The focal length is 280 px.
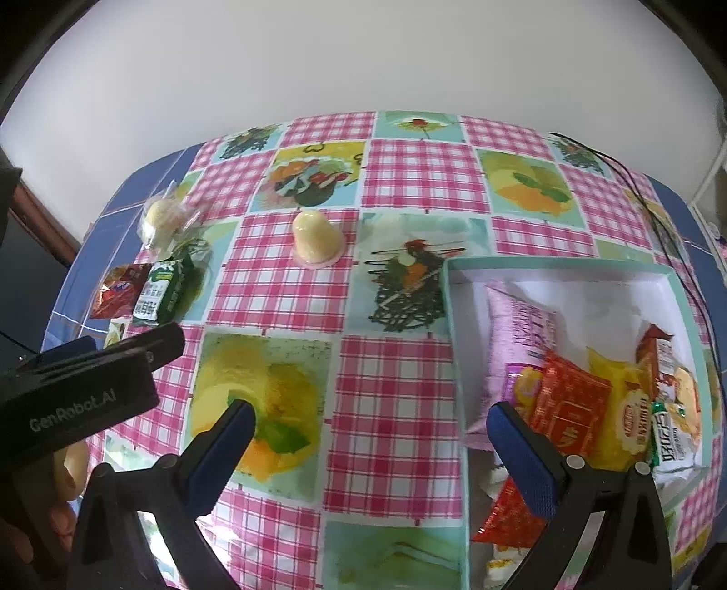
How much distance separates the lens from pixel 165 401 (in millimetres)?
186

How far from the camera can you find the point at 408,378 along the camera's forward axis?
18.2 centimetres

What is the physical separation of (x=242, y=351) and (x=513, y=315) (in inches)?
7.58

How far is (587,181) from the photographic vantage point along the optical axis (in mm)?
248

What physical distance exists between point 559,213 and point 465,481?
26.9cm

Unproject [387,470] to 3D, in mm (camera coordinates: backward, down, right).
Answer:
(-158, 96, 12)

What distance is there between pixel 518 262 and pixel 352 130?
270 millimetres

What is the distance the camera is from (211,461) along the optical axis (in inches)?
2.73

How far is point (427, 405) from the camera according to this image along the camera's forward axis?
0.17 m

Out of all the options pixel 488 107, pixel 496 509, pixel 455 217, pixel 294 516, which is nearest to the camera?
pixel 496 509

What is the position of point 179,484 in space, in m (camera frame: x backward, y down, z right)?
(-0.054, 0.046, -0.053)

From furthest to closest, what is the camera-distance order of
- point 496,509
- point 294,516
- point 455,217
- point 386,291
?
point 455,217 > point 386,291 > point 294,516 > point 496,509

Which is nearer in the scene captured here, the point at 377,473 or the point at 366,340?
the point at 377,473

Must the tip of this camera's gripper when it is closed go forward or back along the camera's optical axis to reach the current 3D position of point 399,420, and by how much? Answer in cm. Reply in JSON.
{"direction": "forward", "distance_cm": 4.3}

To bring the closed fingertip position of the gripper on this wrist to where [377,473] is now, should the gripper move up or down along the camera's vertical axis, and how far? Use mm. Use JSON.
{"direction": "down", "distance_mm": 61}

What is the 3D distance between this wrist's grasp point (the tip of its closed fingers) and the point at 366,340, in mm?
71

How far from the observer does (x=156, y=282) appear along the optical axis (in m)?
0.21

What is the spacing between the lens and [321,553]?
13.4 cm

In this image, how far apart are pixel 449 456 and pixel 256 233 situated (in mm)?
253

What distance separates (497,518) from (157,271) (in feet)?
1.08

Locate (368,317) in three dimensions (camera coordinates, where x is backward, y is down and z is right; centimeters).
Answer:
(-20.4, -0.2, 0.0)

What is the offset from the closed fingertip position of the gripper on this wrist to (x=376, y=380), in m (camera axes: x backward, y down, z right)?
(-0.055, 0.004, 0.004)

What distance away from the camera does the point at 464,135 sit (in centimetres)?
28.6

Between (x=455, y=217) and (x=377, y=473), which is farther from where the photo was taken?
(x=455, y=217)

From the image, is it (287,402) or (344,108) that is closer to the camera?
(287,402)

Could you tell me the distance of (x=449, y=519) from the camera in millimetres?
140

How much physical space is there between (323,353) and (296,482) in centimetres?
9.3
